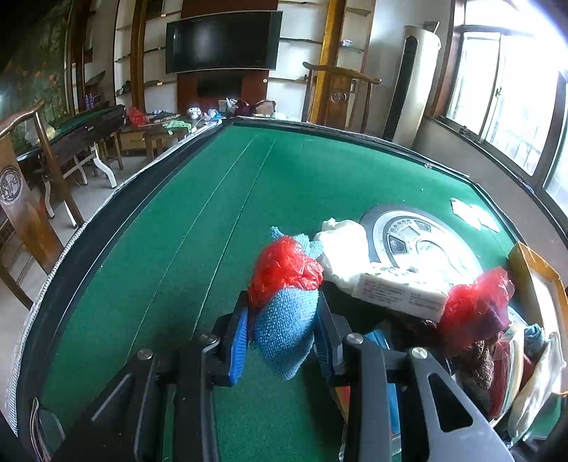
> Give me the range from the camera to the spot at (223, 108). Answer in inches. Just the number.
82.3
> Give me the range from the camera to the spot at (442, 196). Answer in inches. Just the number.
15.1
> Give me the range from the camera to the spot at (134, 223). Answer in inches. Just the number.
8.4
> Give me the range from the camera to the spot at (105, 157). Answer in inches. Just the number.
72.8
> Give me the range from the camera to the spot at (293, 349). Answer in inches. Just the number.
3.3
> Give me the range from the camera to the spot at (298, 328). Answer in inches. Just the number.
3.3
